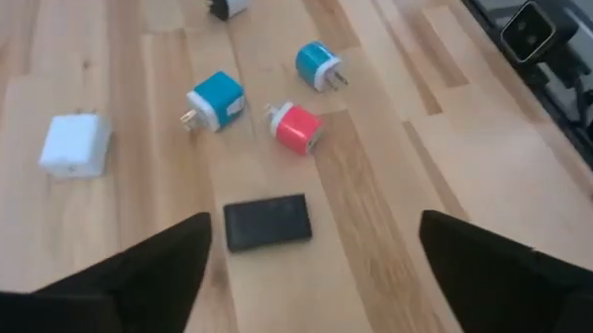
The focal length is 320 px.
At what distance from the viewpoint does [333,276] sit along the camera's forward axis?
0.771 ft

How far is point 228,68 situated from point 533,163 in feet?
0.973

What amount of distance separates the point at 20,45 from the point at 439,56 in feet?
1.438

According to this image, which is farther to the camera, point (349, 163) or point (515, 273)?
point (349, 163)

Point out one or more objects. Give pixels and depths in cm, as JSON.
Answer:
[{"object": "red block", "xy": [297, 127], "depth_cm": 25.7}, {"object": "white block", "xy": [74, 145], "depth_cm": 24.5}]

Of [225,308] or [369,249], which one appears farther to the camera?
[369,249]

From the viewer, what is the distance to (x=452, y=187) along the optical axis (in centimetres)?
27.1

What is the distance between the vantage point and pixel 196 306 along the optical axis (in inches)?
8.75

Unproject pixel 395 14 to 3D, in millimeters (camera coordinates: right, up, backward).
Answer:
(113, 174, -368)

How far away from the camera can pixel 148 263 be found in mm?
68

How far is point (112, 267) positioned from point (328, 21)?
0.353 metres

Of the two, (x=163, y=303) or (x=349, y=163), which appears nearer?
(x=163, y=303)

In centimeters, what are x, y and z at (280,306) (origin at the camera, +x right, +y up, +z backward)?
(-1.1, -9.9, -22.4)

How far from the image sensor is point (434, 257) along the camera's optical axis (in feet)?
0.326

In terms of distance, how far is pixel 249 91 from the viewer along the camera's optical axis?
0.310 meters

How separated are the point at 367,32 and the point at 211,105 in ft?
0.653

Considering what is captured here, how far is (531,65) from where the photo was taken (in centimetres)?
31.9

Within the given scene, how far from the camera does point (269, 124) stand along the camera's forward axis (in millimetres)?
294
